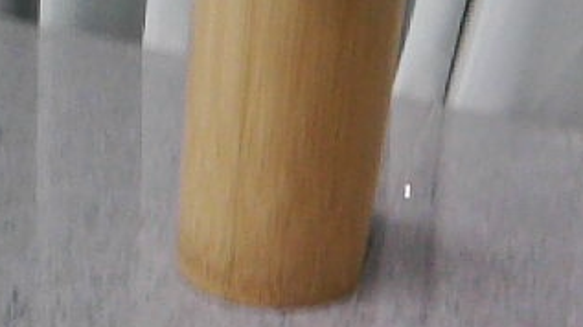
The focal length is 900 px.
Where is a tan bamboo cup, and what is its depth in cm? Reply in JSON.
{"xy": [295, 48], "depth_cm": 31.6}
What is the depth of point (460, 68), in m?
0.690
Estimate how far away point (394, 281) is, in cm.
39.2
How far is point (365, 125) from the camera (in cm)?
34.2
